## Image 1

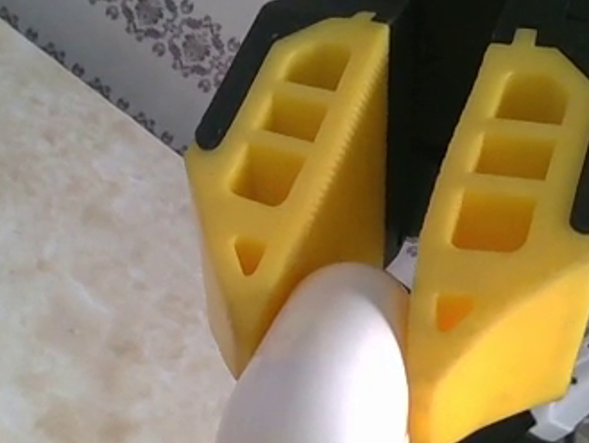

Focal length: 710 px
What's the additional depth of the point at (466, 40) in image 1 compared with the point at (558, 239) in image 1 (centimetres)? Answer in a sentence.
The gap is 4.4 cm.

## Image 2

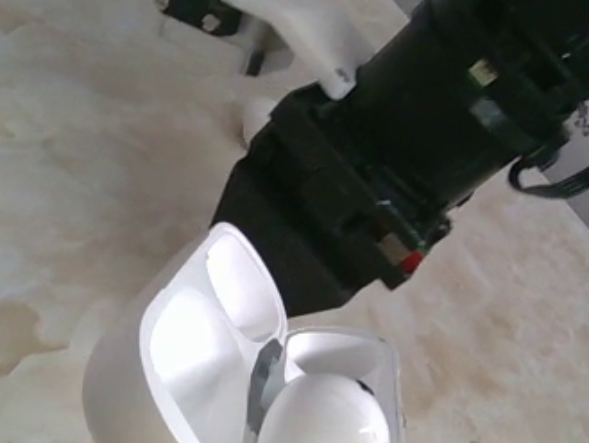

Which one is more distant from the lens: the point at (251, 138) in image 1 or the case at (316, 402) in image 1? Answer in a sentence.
The point at (251, 138) in image 1 sits farther back.

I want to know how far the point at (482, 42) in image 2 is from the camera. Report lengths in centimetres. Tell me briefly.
20.3 cm from the camera.

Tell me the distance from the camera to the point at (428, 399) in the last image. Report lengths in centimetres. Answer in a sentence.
I'd estimate 37.9 cm.

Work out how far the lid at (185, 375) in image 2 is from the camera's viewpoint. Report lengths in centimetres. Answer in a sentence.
I'd say 8.2 cm.

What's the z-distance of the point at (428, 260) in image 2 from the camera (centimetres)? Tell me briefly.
Somewhere near 47.2 cm.

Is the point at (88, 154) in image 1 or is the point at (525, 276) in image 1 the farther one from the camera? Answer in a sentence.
The farther one is the point at (88, 154) in image 1.

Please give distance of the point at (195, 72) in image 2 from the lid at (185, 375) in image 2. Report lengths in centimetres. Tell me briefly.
Just about 39.1 cm.

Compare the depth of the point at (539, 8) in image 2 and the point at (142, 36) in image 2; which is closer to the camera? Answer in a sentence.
The nearer one is the point at (539, 8) in image 2.

